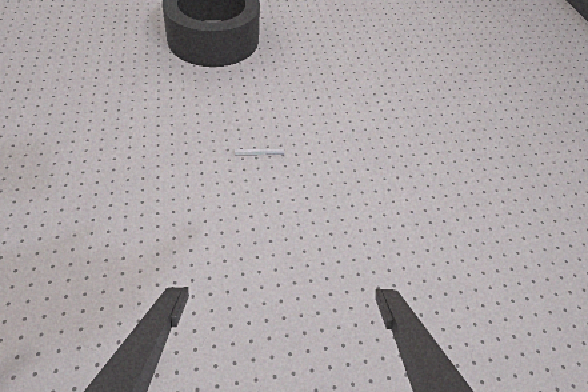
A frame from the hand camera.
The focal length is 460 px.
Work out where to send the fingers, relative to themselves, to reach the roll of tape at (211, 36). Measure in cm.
left by 7.8 centimetres / up by 10.3 centimetres / forward by 35.4 centimetres

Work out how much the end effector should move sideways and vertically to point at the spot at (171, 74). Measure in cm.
left by 12.4 centimetres / up by 6.4 centimetres

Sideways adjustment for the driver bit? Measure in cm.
left by 2.4 centimetres

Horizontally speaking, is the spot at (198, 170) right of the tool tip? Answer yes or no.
no

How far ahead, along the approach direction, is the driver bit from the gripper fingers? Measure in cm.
around 27.7 centimetres

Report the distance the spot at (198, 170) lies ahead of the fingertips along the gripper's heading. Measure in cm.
around 26.0 centimetres

